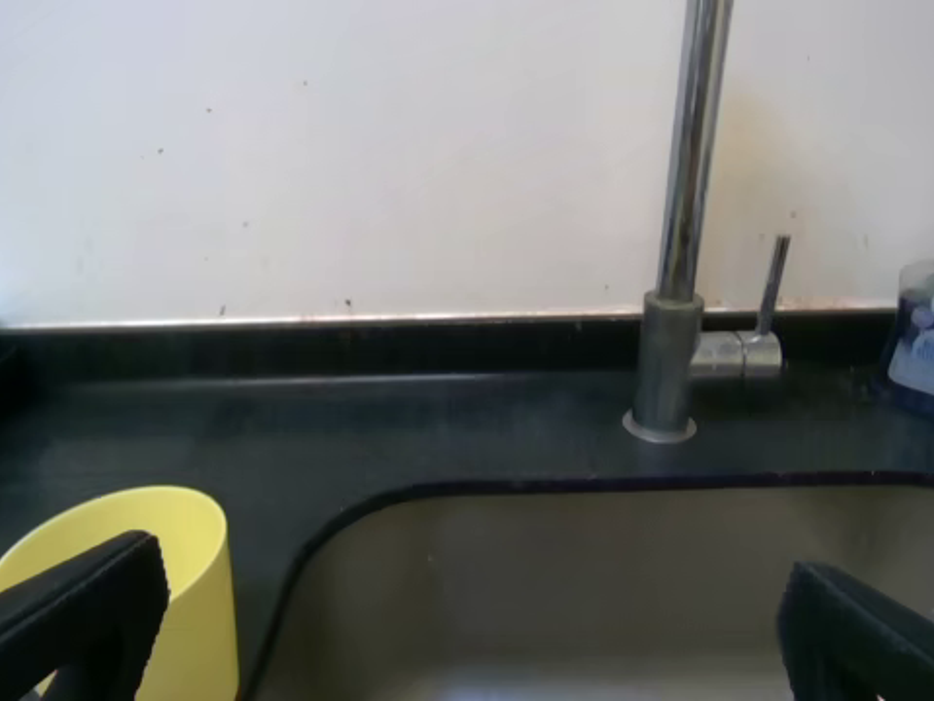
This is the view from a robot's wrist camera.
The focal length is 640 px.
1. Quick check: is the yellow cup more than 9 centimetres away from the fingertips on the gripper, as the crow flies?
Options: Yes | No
Yes
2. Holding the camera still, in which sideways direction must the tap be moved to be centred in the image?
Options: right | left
left
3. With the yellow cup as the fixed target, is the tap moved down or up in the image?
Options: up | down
down
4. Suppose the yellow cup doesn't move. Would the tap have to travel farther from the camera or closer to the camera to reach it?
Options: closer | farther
closer
